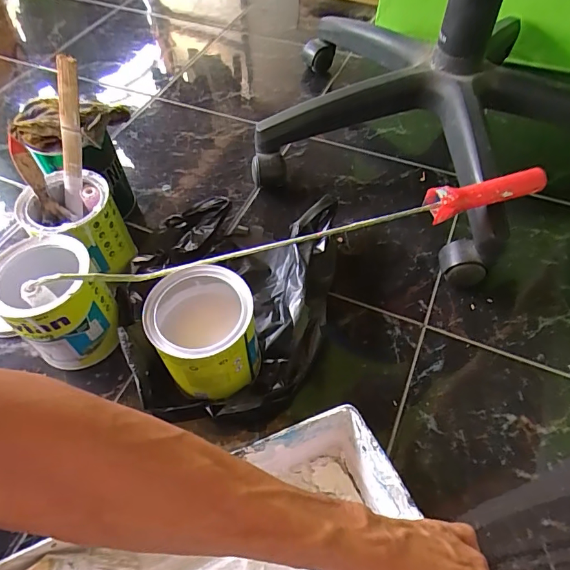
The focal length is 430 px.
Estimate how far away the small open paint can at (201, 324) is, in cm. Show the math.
Edges: (201, 264), (201, 399)
Actual span ≈ 14.2 cm
Span in pixels = 399 - 264 = 135 px
Depth = focal length × actual span / span in pixels = 430 × 14.2 / 135 = 45.2 cm
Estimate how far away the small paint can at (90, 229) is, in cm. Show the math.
Edges: (21, 192), (137, 253)
Actual span ≈ 16.7 cm
Span in pixels = √((137 - 21)² + (253 - 192)²) = 131 px
Depth = focal length × actual span / span in pixels = 430 × 16.7 / 131 = 54.8 cm
